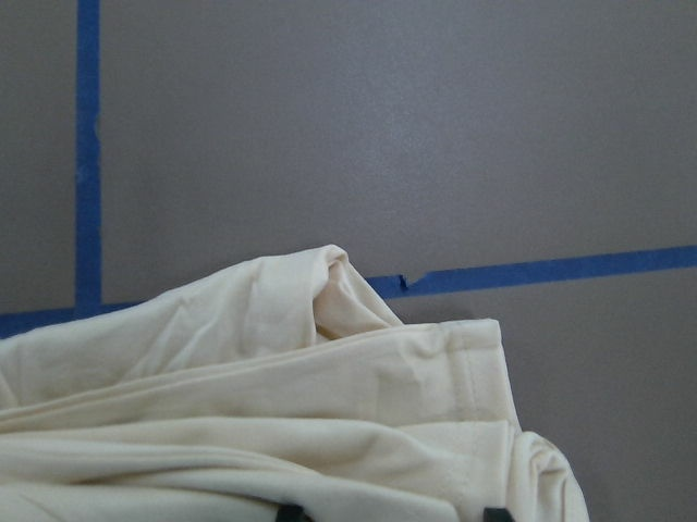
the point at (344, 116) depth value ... 0.235 metres.
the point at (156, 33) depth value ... 0.238 metres.
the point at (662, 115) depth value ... 0.254 metres.
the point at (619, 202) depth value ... 0.237 metres.
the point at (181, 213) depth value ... 0.214 metres.
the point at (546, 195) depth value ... 0.234 metres.
